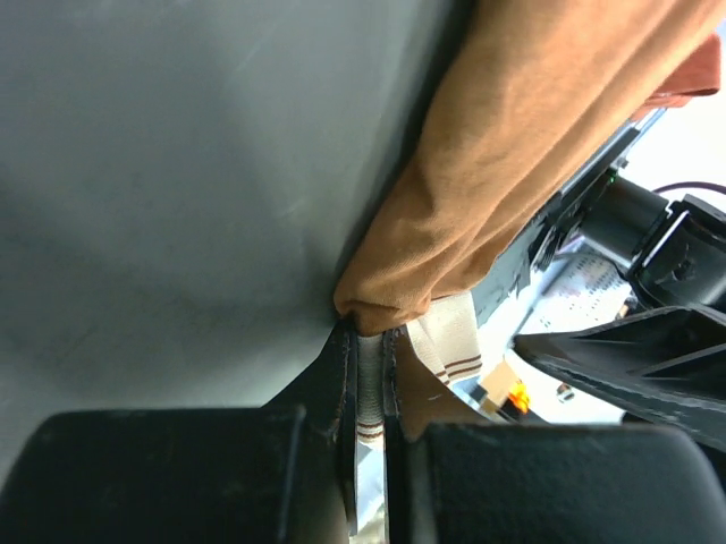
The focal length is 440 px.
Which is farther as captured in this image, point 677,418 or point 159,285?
point 677,418

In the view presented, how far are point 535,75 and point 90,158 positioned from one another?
3.54 inches

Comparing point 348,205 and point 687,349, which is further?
point 687,349

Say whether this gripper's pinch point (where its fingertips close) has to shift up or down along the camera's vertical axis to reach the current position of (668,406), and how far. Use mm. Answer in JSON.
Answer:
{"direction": "down", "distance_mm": 21}

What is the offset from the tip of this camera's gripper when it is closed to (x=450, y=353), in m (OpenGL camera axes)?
(0.030, -0.011, -0.018)

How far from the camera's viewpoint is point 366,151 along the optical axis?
102mm

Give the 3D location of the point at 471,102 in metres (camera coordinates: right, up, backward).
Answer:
(0.023, 0.039, -0.101)

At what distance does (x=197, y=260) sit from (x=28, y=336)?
28mm

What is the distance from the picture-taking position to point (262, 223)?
8.9cm

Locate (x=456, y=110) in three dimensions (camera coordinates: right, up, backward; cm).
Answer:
(2.0, 3.8, -10.3)

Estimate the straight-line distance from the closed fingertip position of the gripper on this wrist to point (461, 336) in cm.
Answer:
3.9

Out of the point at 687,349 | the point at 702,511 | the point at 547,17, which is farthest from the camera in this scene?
the point at 687,349

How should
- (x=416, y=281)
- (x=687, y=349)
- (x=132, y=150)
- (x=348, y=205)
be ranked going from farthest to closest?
1. (x=687, y=349)
2. (x=416, y=281)
3. (x=348, y=205)
4. (x=132, y=150)

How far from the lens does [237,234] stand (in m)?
0.09

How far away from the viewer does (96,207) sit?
5.9cm

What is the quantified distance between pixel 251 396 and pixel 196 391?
0.03 meters

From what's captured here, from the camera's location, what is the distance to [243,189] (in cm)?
7.9

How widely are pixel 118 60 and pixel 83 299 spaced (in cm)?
3.6

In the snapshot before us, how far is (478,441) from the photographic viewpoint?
32 millimetres

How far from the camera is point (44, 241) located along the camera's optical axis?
56 mm

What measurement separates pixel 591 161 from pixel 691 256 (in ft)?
0.35

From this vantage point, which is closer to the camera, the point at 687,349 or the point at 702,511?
the point at 702,511

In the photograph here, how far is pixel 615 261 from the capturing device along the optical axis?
1.338ft

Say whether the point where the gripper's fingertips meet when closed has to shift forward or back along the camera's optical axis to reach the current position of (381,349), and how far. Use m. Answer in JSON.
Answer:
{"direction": "back", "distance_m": 0.036}

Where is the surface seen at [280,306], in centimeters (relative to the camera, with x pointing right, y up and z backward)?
(-2.3, -0.9, -11.4)

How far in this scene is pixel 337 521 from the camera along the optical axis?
0.213ft

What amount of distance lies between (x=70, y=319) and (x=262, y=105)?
44 millimetres
